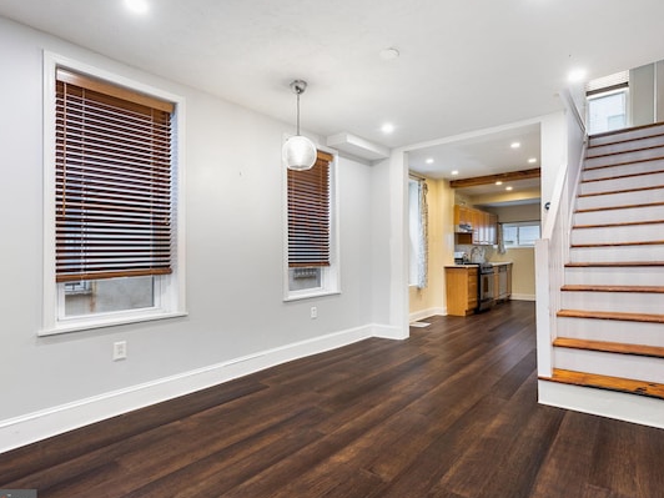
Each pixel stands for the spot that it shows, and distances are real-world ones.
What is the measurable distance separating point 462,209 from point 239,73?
545 cm

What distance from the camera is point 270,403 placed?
2.79m

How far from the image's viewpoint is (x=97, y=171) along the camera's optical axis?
2664mm

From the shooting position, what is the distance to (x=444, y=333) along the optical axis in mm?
5085

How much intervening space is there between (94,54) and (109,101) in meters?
0.30

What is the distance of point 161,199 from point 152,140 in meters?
0.46

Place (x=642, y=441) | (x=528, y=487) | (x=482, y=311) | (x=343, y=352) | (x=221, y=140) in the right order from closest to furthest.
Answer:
(x=528, y=487) → (x=642, y=441) → (x=221, y=140) → (x=343, y=352) → (x=482, y=311)

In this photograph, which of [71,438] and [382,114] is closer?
[71,438]

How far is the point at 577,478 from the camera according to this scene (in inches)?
68.5

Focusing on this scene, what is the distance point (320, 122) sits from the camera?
3.98 metres

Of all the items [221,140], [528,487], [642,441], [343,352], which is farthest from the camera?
[343,352]

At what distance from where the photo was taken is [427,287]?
6.58 m

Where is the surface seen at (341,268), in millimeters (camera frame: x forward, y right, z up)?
(4599, 126, -246)

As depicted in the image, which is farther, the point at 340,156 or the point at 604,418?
the point at 340,156

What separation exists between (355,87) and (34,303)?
2726 millimetres

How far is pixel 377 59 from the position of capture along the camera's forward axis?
2680 mm

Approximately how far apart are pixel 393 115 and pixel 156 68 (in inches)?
83.2

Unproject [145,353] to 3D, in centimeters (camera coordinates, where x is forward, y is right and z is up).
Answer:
(283, -137, -77)

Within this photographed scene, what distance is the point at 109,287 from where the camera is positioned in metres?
2.82

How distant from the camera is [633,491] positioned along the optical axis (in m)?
1.63

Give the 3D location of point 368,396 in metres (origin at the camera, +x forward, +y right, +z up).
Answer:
(2.89, 0.29, -1.14)

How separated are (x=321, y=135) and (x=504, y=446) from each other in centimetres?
352

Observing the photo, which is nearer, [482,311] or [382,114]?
[382,114]
